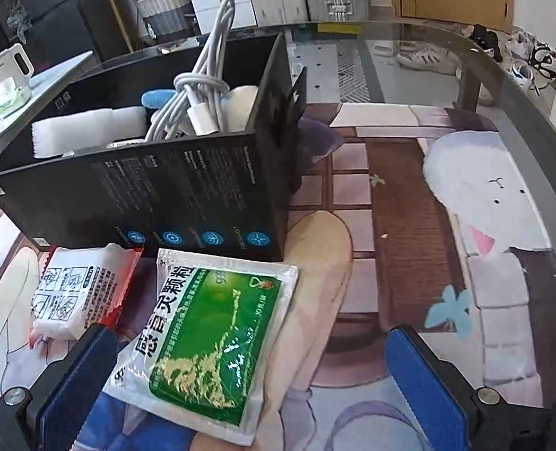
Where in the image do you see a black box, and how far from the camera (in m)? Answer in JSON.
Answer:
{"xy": [162, 194], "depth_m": 0.130}

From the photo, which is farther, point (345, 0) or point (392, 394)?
point (345, 0)

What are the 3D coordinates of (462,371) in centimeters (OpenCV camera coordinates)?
(7.9, 5.9, 11.0)

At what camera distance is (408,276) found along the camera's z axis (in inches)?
5.67

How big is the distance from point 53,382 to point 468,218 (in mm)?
197

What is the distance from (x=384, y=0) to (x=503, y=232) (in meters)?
2.295

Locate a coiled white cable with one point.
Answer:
[202, 94]

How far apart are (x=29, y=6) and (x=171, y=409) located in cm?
268.2

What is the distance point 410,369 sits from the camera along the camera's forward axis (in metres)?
0.089

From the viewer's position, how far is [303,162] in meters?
0.206

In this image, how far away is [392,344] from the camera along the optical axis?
105 millimetres

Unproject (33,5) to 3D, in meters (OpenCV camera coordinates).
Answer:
(-1.660, -1.593, 1.383)

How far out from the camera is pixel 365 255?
155mm

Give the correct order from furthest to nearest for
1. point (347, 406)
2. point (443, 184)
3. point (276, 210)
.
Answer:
point (443, 184) → point (276, 210) → point (347, 406)

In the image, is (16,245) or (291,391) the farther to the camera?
(16,245)

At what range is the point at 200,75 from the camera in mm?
145

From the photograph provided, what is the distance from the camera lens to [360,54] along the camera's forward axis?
0.348 meters

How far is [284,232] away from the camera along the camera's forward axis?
0.162m

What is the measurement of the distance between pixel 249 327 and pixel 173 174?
6.9 centimetres
